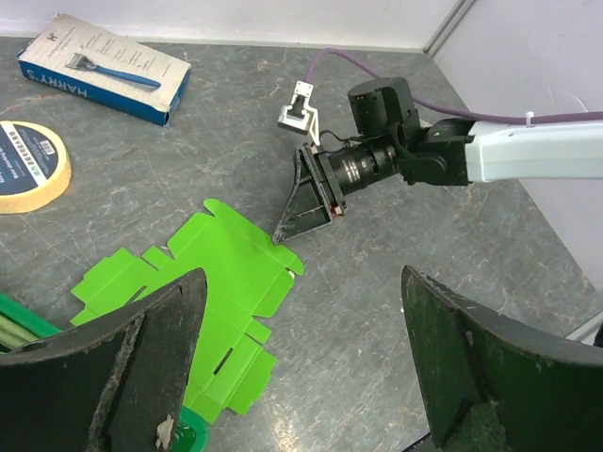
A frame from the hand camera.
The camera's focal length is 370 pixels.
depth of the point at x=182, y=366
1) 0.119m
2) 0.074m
1) 0.119m
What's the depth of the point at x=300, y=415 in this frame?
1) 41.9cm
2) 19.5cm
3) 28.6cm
1) 41.9cm
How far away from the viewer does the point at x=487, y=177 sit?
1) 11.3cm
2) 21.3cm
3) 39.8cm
3) 39.8cm
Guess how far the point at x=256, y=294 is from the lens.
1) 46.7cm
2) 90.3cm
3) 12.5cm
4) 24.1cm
1) 46.7cm
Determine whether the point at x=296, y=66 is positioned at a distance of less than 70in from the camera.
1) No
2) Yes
2) Yes
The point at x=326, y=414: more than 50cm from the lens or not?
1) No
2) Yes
1) No
